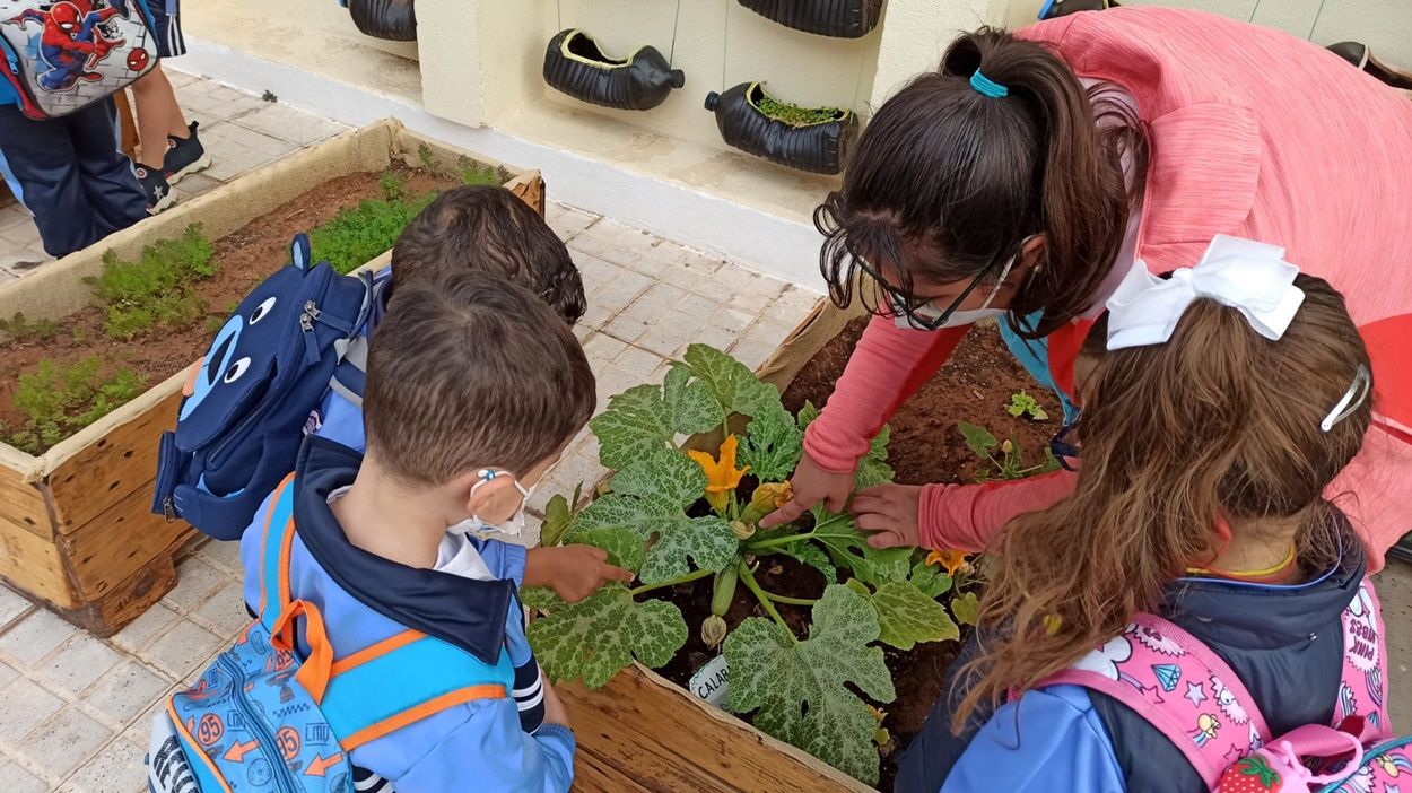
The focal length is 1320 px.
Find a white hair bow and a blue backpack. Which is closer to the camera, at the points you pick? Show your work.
White hair bow: pixel (1213, 281), depth ≈ 86.7 cm
Blue backpack: pixel (258, 395), depth ≈ 122.4 cm
Compare the depths: 86.7 < 122.4
Closer: white hair bow
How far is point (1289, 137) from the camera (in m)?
1.057
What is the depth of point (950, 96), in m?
1.023
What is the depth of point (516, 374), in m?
1.000
